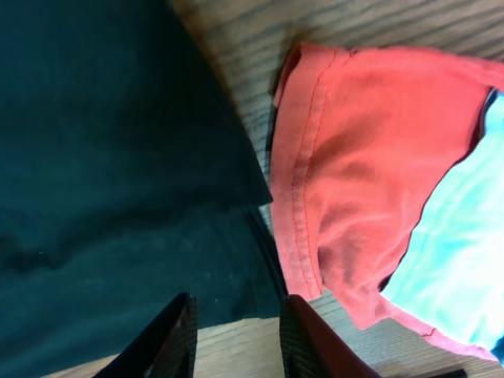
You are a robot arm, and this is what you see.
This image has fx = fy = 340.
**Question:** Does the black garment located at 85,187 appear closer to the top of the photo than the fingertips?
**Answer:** yes

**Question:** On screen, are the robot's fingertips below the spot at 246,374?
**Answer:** no

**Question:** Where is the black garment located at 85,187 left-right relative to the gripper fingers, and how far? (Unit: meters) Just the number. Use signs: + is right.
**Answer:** -0.074

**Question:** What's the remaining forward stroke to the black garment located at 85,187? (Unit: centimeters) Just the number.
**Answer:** 7.8

